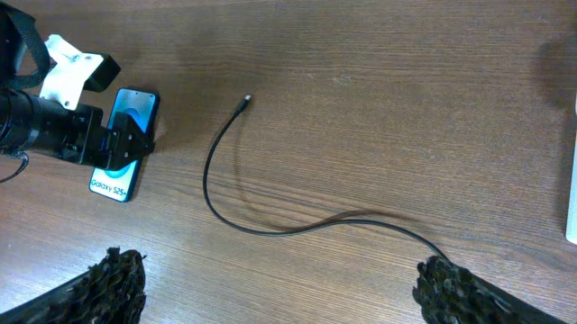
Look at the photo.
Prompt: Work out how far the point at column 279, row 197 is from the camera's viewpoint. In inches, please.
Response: 14 in

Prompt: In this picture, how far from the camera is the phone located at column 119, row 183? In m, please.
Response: 0.40 m

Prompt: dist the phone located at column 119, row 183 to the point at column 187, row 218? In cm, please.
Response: 11 cm

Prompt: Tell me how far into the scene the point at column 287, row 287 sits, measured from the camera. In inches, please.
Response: 13 in

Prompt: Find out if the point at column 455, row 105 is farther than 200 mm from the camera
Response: Yes

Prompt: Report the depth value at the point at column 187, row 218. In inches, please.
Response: 15 in

